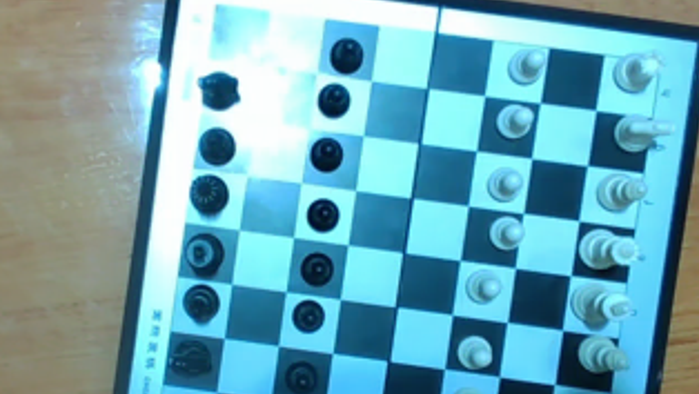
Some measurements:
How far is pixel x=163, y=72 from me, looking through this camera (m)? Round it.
0.41 m
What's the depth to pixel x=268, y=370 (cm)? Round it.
41 cm
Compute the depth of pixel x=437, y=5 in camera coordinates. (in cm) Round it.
42 cm
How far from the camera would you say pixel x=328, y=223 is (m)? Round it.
0.41 m
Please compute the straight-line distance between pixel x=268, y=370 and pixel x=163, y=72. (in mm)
130 mm
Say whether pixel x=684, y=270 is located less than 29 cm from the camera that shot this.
no
